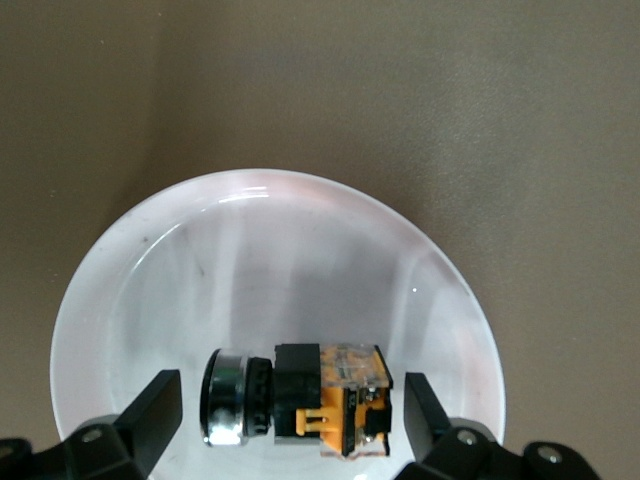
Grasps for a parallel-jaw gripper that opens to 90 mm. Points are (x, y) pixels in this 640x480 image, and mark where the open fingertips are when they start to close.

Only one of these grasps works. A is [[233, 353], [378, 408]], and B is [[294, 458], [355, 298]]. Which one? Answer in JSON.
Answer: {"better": "B", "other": "too_narrow"}

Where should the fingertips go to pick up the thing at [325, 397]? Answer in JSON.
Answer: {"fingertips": [[298, 450], [310, 306]]}

